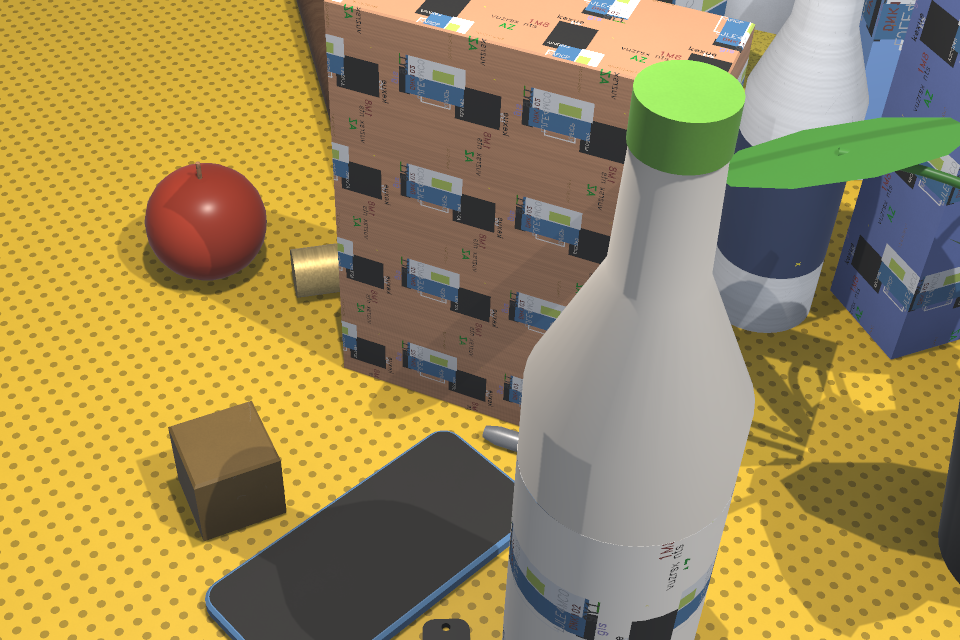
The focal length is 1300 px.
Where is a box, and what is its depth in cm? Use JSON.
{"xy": [484, 172], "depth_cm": 56.1}
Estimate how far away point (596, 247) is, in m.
0.56
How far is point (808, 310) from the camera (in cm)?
72.5
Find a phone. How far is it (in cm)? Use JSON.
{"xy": [374, 551], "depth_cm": 59.2}
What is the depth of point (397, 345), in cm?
65.7
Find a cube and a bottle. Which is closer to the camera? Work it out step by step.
Cube: at (228, 470), depth: about 58.2 cm
Bottle: at (637, 393), depth: about 39.1 cm
Compare the depths: 39.1 < 58.2
Answer: bottle
